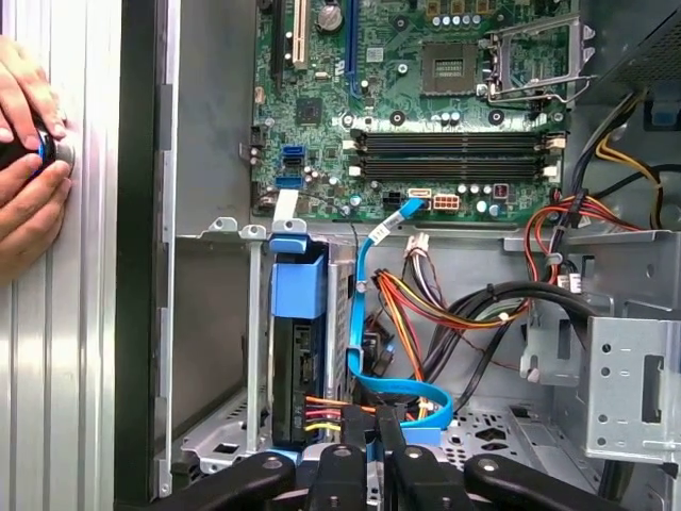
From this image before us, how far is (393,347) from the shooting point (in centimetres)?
34.0

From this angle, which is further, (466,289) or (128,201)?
(466,289)

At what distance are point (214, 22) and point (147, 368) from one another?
23.7 centimetres

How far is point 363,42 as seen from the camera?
339 millimetres

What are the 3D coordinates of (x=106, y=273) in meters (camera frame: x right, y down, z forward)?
(-0.225, 0.011, 0.402)

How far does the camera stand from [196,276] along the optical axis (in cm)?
27.6

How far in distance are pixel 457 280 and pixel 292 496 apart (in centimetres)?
26.5

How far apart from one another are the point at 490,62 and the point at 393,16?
3.37 inches

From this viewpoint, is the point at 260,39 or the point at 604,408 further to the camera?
the point at 260,39

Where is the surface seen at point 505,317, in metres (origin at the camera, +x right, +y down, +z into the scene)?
(0.111, 0.038, 0.281)

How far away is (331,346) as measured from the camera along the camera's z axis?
8.44 inches

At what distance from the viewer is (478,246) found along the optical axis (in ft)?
1.110

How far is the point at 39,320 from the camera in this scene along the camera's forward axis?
1.362ft

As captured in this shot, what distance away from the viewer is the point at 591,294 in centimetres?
25.8

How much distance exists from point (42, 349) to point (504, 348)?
43.8cm

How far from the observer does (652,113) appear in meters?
0.313

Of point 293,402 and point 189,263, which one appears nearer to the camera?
point 293,402

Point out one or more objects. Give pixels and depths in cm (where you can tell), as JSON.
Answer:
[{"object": "disk", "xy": [296, 352], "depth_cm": 21.1}, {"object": "looping blue data cable", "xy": [359, 309]}]
